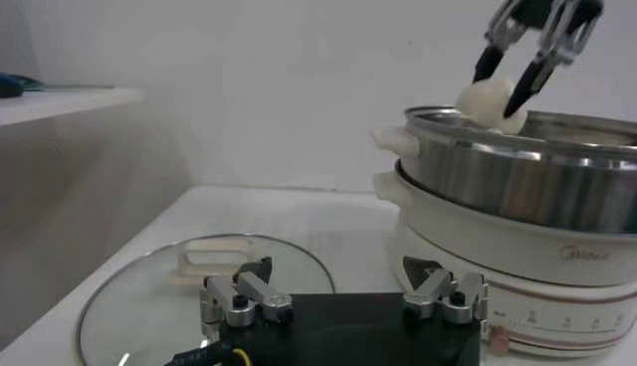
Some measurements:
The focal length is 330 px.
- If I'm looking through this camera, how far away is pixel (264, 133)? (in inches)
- 28.9 in.
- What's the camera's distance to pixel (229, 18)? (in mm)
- 656 mm.
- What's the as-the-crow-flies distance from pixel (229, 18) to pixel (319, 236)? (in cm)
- 46.9 cm.
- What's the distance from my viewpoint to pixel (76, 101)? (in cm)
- 43.0 cm.
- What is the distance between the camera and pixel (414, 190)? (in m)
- 0.365 m.
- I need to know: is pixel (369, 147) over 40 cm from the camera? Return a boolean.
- True
